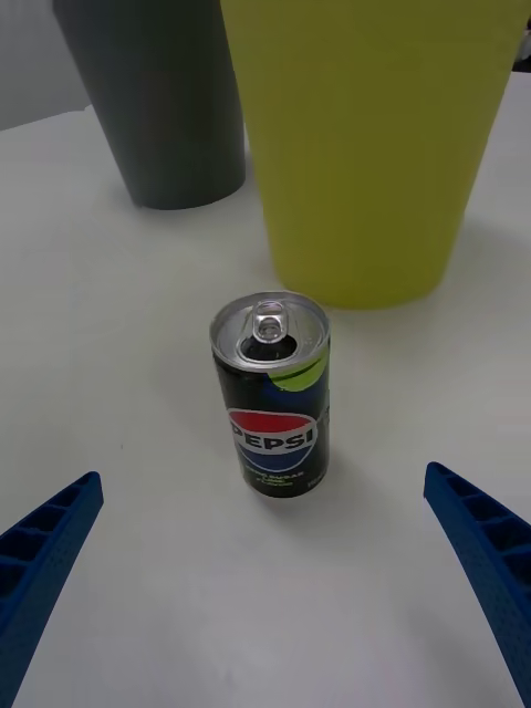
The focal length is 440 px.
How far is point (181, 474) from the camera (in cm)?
25.5
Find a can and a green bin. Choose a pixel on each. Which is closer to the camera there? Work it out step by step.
Can: at (271, 393), depth: about 17.8 cm
Green bin: at (361, 144), depth: about 25.4 cm
Comparison: 17.8 < 25.4
Closer: can
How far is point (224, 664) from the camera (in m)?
0.18
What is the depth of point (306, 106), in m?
0.25
